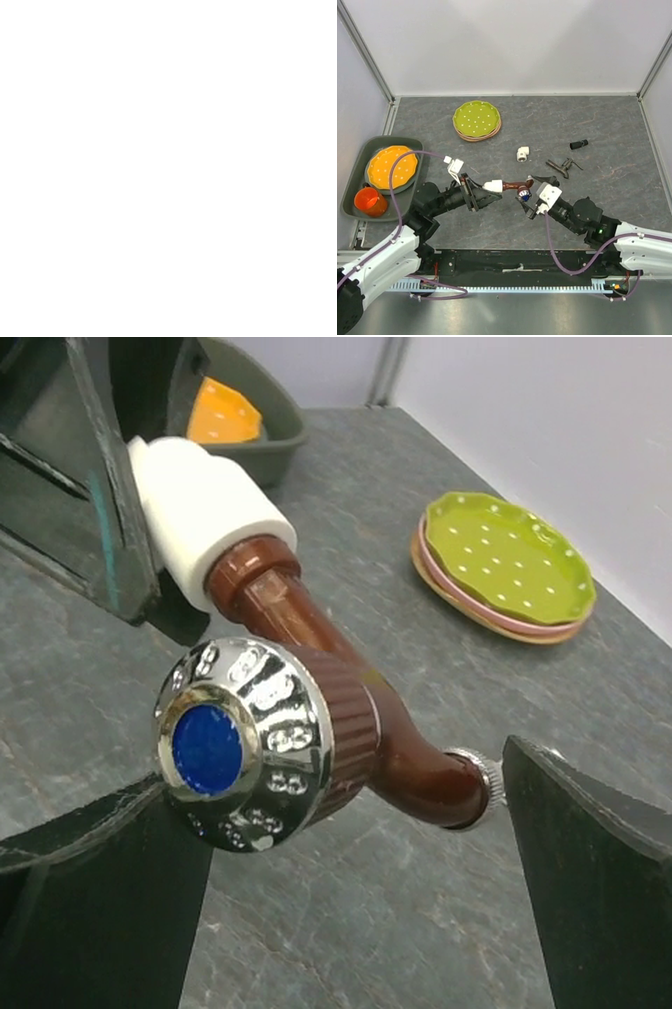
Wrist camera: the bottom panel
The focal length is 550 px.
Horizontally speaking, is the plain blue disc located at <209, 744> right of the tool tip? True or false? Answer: False
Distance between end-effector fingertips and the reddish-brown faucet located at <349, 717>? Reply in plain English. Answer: Estimated at 1.8 inches.
